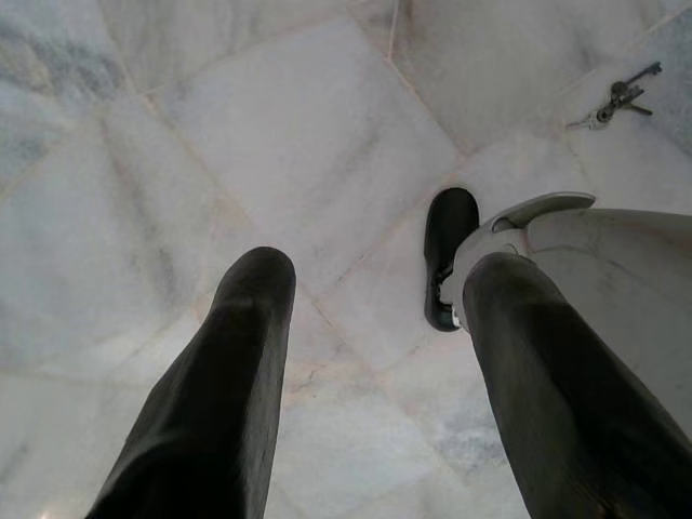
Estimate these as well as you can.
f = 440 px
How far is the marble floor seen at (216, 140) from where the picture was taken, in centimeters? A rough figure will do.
~63 centimeters
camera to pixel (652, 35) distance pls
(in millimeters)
~587 millimeters
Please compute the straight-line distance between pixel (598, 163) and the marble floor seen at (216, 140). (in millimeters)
~536 millimeters
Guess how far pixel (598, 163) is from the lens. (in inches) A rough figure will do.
~24 inches
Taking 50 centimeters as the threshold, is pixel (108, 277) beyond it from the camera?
yes
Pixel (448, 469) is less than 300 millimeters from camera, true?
no
